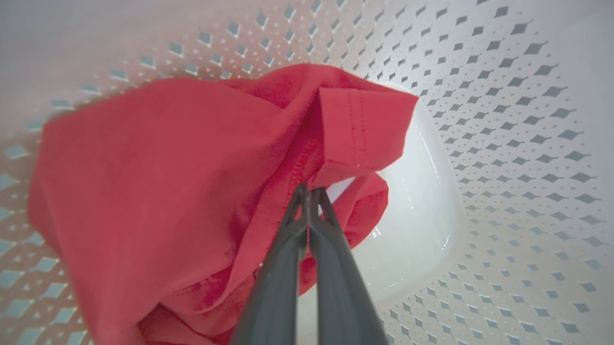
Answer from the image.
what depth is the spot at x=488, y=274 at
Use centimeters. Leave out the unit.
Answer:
15.7
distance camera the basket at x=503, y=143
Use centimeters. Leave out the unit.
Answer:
15.0
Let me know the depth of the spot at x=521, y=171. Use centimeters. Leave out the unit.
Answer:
14.6
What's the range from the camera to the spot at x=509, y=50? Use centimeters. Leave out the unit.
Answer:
12.5
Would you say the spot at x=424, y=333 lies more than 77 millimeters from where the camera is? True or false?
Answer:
True
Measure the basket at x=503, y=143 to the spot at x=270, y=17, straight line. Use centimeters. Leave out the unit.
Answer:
16.3
